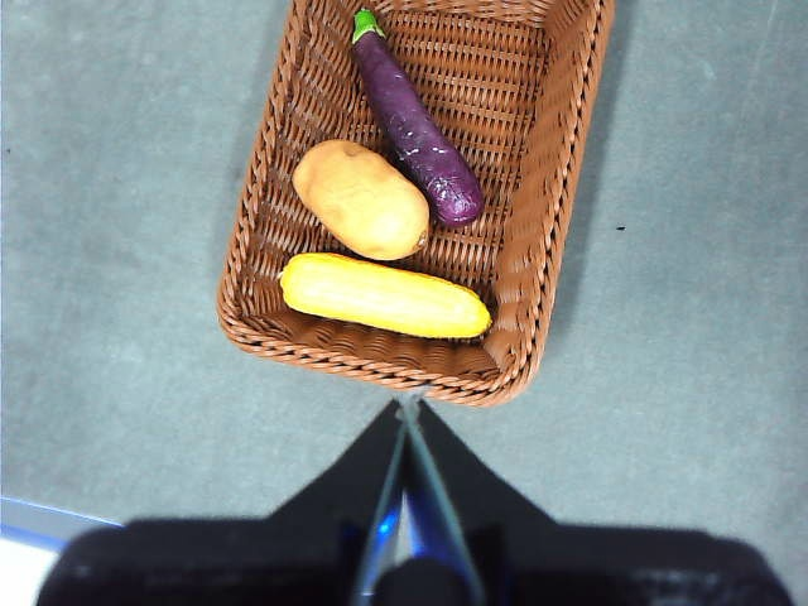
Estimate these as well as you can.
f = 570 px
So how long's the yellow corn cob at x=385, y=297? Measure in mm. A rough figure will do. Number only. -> 132
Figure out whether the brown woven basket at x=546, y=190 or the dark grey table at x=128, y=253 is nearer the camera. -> brown woven basket
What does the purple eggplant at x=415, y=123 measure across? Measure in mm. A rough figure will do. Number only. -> 30
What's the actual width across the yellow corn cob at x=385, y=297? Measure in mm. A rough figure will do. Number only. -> 38
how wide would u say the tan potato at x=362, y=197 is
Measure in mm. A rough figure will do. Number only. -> 53
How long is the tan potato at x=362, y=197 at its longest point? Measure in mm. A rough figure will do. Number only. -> 90
